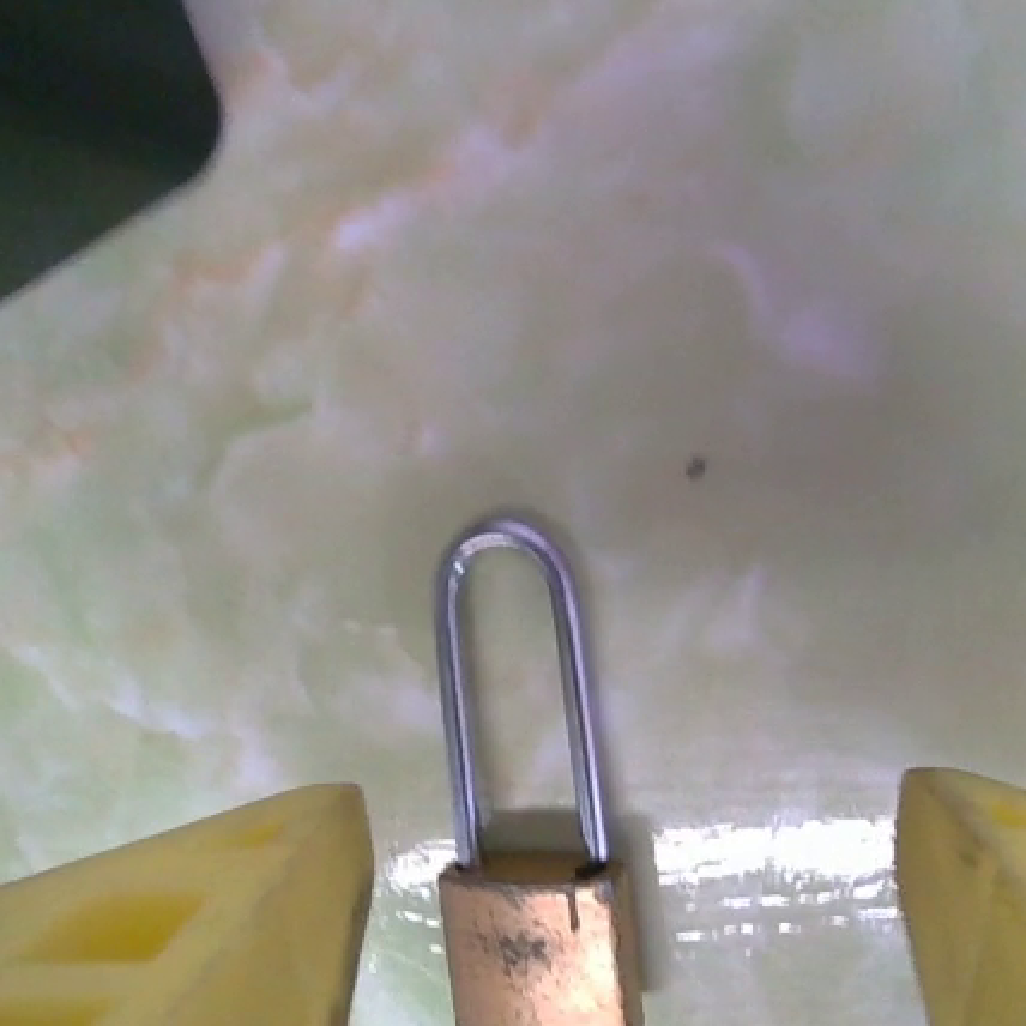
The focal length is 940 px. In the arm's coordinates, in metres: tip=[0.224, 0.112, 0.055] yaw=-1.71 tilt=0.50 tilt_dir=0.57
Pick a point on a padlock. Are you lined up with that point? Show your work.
Padlock: at (538, 921)
Where the gripper would land: (741, 680)
Error right in the picture ≈ -0.028 m
Error up in the picture ≈ -0.035 m
Picture right, in the arm's axes = (cos(yaw), sin(yaw)) = (cos(-1.71), sin(-1.71)) = (-0.139, -0.990)
Picture up, in the arm's axes = (-sin(yaw), cos(yaw)) = (0.990, -0.139)
Move = error right × picture right + error up × picture up = -0.028 × (-0.139, -0.990) + (-0.035) × (0.990, -0.139) = (-0.031, 0.033) m
Goal = tip + move = (0.224, 0.112) + (-0.031, 0.033) = (0.193, 0.145) m
Distance to move = √((-0.031)² + 0.033²) = 0.045 m
Lined up (within 0.02 m)? 0.045 ≥ 0.02, so no
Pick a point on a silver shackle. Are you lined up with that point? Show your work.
Silver shackle: at (495, 533)
Where the gripper would land: (741, 680)
Error right in the picture ≈ -0.038 m
Error up in the picture ≈ 0.021 m
Picture right, in the arm's axes = (cos(yaw), sin(yaw)) = (cos(-1.71), sin(-1.71)) = (-0.139, -0.990)
Picture up, in the arm's axes = (-sin(yaw), cos(yaw)) = (0.990, -0.139)
Move = error right × picture right + error up × picture up = -0.038 × (-0.139, -0.990) + 0.021 × (0.990, -0.139) = (0.026, 0.035) m
Goal = tip + move = (0.224, 0.112) + (0.026, 0.035) = (0.250, 0.147) m
Distance to move = √(0.026² + 0.035²) = 0.044 m
Lined up (within 0.02 m)? 0.044 ≥ 0.02, so no
